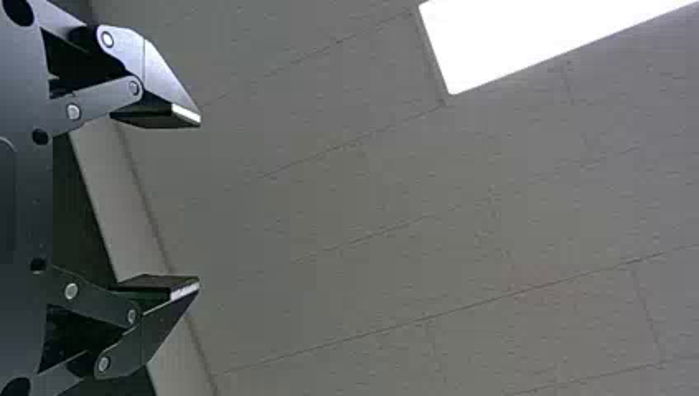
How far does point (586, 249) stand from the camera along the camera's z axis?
1.00m

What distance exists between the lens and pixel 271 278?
118.6cm

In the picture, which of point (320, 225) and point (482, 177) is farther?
point (320, 225)

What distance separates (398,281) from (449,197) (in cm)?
30.3

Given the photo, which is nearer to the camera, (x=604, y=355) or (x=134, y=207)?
(x=604, y=355)

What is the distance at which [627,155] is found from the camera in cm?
96.0

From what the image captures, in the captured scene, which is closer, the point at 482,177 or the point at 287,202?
the point at 482,177

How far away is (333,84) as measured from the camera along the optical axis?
3.602 ft

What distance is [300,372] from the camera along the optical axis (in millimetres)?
1194

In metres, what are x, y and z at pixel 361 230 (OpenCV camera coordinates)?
(0.040, 0.093, 1.116)

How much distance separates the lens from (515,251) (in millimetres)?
1035

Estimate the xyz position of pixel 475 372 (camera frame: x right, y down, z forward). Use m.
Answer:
(0.388, 0.526, 1.084)

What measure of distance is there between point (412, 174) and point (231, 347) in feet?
2.82

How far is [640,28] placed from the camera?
932mm

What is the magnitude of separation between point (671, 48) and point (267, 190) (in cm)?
119.1

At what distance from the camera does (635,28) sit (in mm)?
934

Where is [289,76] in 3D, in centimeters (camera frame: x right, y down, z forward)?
(-18.9, -39.1, 112.2)

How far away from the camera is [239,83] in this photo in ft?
3.79

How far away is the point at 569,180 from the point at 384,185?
51.9 cm

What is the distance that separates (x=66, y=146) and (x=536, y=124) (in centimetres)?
131.7

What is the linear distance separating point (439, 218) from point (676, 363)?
2.478 feet
